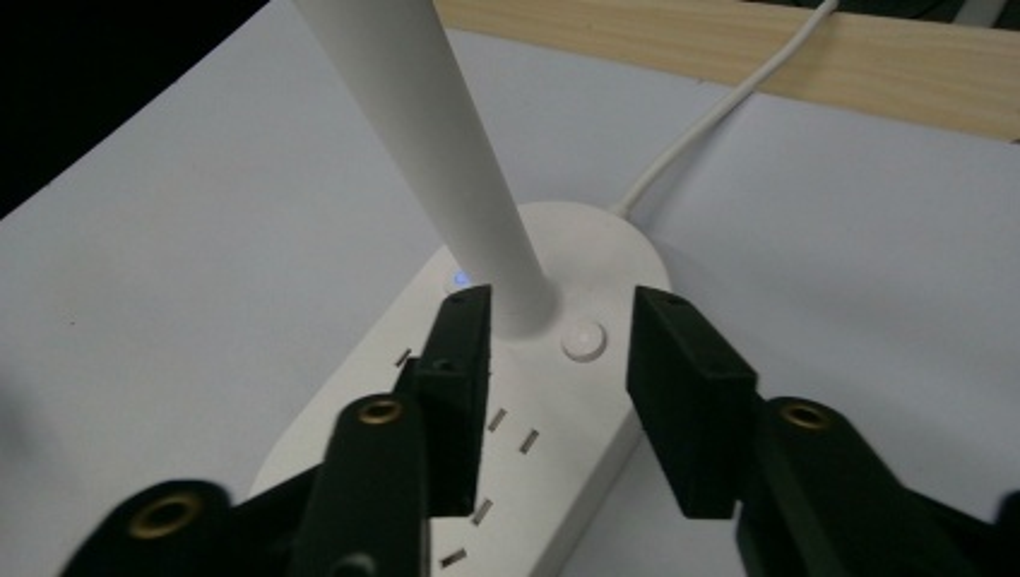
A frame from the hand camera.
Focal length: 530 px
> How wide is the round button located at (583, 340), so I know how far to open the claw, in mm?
14 mm
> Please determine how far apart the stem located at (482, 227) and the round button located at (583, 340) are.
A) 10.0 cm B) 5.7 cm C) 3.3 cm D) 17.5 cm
B) 5.7 cm
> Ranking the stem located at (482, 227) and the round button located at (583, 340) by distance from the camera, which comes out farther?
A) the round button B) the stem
A) the round button
